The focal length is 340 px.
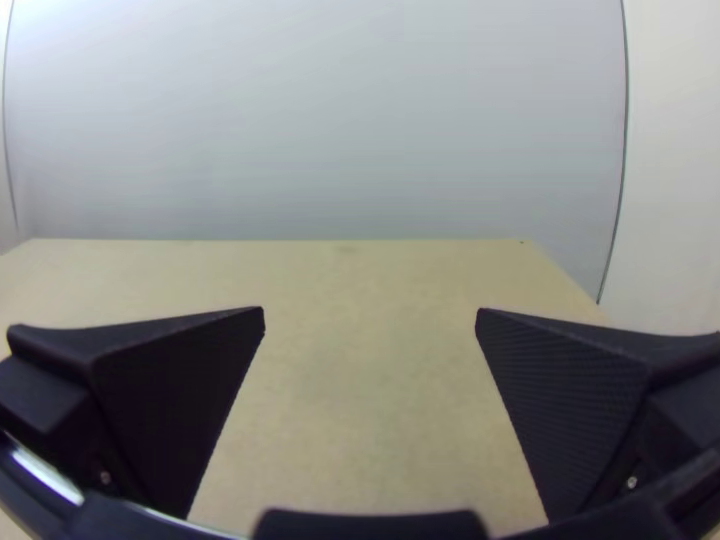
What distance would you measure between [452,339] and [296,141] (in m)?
0.483

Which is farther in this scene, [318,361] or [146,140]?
[146,140]

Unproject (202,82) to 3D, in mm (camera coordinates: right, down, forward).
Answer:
(-329, -371, 571)

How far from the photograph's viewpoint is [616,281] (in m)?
0.676

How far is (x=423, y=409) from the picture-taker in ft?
0.797

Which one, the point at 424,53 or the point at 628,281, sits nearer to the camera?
the point at 424,53

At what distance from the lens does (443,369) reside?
0.924 ft

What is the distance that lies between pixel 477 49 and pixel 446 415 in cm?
61.1

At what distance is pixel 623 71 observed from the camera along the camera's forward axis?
48.8 centimetres

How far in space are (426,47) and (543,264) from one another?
435mm

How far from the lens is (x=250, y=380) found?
0.274 metres

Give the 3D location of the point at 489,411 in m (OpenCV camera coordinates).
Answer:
(0.096, 0.110, 0.232)

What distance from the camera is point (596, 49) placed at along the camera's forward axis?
18.88 inches

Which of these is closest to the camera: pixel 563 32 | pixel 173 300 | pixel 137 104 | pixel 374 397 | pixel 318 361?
pixel 374 397

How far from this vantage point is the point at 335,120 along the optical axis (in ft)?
1.963

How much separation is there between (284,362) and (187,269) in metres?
0.277

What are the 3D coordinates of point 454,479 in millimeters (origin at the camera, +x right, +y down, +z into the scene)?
(57, 135, 183)

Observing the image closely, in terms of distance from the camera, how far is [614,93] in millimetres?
516

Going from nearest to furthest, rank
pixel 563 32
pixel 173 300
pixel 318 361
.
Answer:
pixel 318 361, pixel 173 300, pixel 563 32

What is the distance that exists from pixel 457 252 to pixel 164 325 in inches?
18.90

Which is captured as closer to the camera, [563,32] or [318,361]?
[318,361]

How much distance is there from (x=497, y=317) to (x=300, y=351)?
250 mm

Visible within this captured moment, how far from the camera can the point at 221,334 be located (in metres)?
0.082
